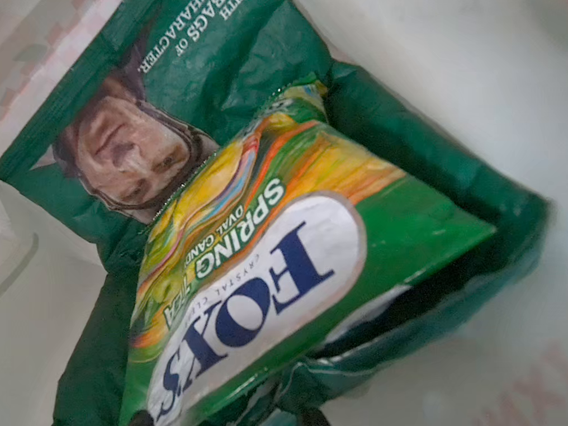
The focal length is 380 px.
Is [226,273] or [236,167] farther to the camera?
[236,167]

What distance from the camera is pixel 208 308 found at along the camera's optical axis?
129 mm

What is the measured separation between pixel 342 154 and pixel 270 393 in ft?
0.25

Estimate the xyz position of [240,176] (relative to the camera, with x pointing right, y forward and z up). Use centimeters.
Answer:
(-1.9, 15.5, 1.4)

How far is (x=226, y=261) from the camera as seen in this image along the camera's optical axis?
0.448ft

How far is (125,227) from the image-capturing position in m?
0.22

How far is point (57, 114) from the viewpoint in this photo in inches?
7.32

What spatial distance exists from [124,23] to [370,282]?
163mm

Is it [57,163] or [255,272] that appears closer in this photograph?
[255,272]

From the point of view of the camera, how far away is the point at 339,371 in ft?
0.39

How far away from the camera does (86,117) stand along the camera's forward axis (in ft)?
0.62

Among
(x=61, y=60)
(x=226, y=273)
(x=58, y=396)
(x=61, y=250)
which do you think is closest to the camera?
(x=226, y=273)

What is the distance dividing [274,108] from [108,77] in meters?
0.09

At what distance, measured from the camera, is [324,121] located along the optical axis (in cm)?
15.6

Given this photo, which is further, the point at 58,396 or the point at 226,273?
the point at 58,396

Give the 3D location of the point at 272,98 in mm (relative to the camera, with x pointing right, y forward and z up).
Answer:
(-8, 195, 54)

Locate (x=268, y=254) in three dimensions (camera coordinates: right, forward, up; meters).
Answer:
(-0.006, 0.124, -0.013)

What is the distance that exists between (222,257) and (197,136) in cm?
9.1

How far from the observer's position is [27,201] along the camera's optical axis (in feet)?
0.66

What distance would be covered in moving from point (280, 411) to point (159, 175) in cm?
13.9

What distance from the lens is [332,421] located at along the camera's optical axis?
0.467ft

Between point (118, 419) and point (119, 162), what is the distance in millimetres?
123

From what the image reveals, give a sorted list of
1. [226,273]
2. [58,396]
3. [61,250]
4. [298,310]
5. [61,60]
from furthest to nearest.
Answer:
[61,250] > [61,60] > [58,396] > [226,273] > [298,310]
